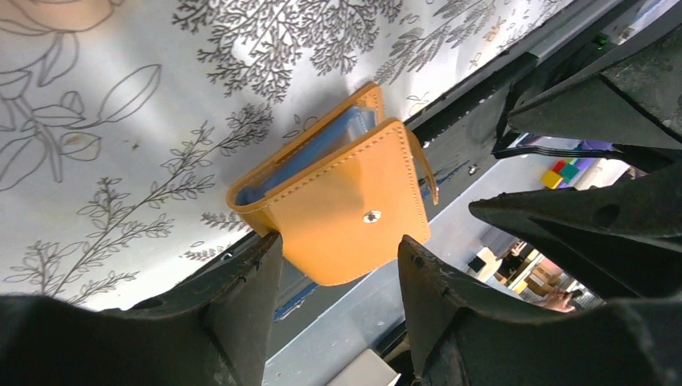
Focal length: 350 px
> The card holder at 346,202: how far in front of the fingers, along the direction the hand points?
13 mm.
